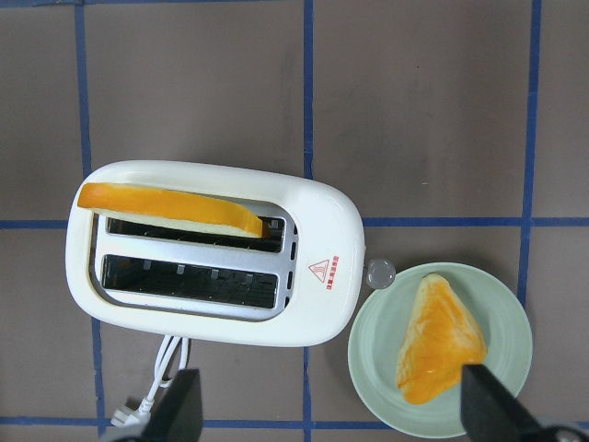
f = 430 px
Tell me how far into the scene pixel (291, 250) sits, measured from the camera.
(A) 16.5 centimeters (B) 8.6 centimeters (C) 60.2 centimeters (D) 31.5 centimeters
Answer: D
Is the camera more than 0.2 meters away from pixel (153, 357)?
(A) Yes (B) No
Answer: A
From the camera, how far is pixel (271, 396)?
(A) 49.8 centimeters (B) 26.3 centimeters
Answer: A
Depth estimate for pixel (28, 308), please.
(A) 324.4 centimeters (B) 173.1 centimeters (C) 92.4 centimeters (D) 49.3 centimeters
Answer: D
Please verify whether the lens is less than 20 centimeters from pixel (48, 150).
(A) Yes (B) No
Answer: B
